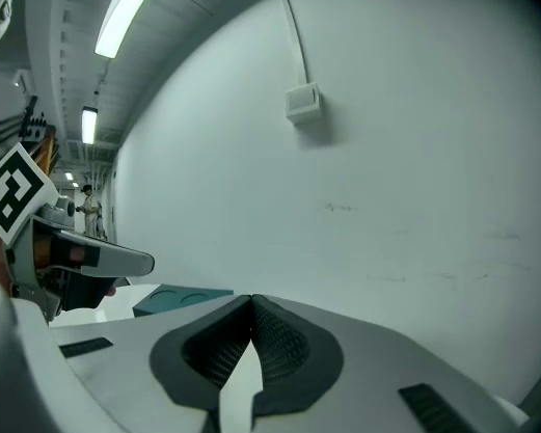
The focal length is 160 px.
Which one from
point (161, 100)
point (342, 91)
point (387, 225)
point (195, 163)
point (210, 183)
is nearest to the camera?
point (387, 225)

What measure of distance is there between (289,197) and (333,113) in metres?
0.25

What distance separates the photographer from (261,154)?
462 millimetres

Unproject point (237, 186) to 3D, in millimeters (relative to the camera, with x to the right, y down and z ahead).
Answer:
(-110, -102, 512)

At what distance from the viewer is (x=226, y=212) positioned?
538mm

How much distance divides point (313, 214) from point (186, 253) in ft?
2.04

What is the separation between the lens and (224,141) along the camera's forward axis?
543 mm

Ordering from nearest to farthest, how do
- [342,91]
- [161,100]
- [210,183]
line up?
[342,91], [210,183], [161,100]

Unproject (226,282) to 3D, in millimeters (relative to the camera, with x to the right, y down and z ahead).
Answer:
(-159, 248, 540)

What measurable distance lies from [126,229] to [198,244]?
173.1 centimetres

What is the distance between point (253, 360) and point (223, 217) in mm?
439

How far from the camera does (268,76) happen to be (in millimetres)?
439

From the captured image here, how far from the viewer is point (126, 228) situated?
1496 millimetres

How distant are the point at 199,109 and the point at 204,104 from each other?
3.4 cm

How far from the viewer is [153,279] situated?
3.225 ft

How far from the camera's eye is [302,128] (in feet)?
1.29

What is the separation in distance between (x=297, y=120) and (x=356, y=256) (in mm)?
369

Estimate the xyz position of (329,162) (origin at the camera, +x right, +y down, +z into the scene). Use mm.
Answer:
(144, -130, 365)

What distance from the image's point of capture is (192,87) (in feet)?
2.25

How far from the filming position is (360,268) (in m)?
0.33

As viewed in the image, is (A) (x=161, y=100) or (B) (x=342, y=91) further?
(A) (x=161, y=100)

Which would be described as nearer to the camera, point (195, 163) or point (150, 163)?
point (195, 163)

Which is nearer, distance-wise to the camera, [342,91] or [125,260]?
[125,260]
